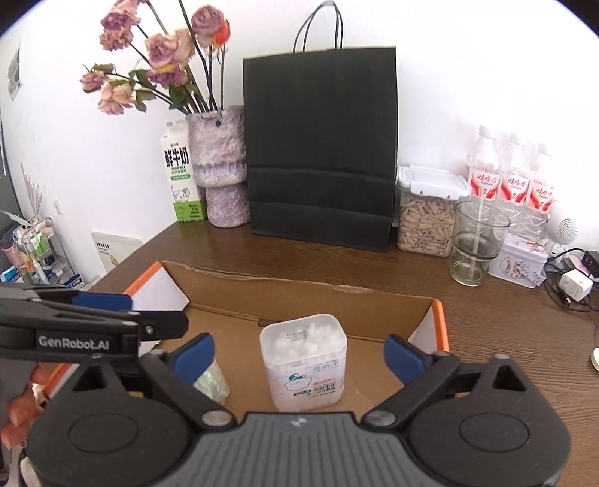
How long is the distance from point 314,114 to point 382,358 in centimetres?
34.6

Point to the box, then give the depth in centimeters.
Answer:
(307, 294), 28.3 centimeters

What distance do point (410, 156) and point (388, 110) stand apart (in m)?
0.148

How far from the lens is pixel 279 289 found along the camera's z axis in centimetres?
29.1

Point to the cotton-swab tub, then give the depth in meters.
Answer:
[304,362], 0.192 meters

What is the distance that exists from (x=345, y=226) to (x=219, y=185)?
24.2cm

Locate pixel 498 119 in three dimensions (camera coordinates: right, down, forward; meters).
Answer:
(0.344, -0.262, 0.337)

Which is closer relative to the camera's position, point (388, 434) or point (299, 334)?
point (388, 434)

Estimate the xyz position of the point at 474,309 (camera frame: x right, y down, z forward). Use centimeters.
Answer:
(23.6, 5.2, 32.1)

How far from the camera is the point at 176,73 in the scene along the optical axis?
317mm

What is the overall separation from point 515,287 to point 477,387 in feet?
1.338

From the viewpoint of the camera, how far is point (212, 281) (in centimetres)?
31.6

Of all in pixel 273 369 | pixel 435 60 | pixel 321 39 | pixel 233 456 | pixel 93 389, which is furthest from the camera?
pixel 321 39

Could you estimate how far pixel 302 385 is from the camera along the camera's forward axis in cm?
20.3

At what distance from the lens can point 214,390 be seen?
0.689 ft

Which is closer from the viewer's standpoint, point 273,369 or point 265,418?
point 265,418

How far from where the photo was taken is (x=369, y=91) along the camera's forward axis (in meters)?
0.317

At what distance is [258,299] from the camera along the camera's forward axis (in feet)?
1.018

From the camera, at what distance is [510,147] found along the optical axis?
336mm
